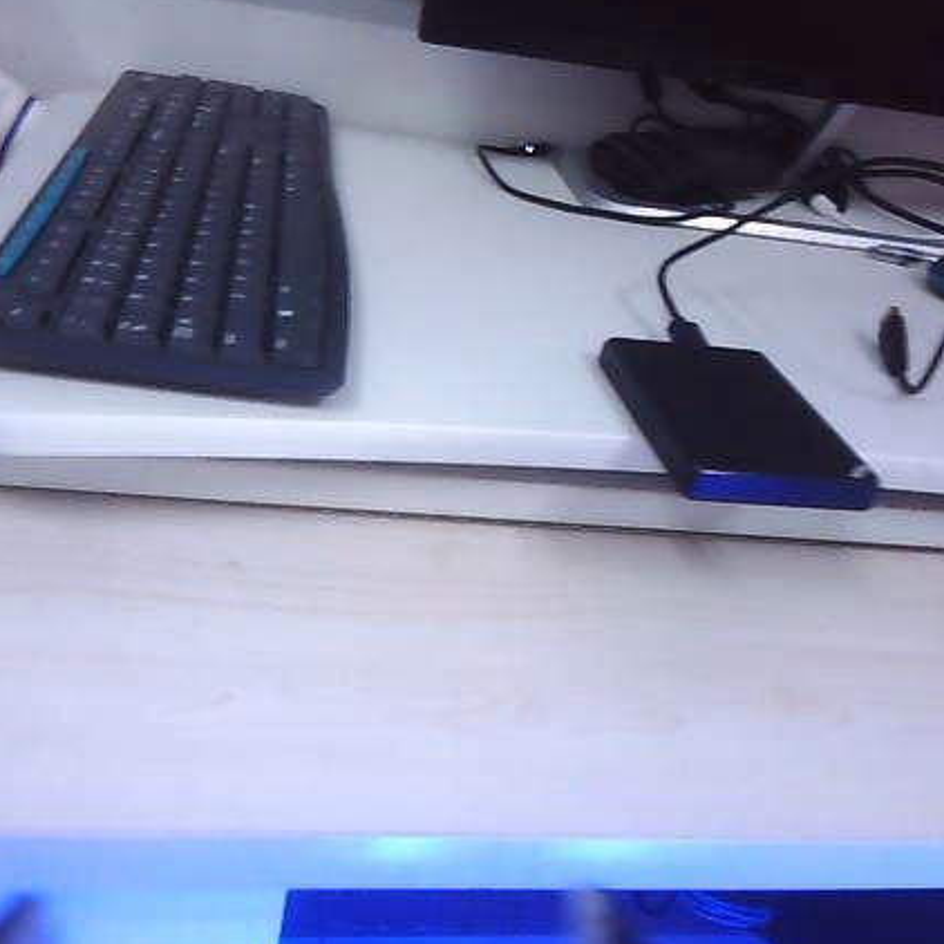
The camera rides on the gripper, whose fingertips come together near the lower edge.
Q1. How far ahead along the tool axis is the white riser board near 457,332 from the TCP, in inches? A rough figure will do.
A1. 16

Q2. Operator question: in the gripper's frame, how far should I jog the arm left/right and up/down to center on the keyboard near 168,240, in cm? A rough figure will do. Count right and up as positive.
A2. [-11, -4]

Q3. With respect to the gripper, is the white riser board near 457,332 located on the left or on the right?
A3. right

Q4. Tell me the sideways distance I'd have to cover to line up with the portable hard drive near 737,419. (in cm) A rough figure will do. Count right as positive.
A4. 15

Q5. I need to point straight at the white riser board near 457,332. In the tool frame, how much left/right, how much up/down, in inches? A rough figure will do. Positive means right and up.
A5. [1, -3]

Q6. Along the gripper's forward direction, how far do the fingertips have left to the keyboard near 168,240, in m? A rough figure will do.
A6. 0.42

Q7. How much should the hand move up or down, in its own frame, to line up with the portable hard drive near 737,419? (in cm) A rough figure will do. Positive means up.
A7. -10

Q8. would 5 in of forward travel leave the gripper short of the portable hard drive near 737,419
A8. Yes.

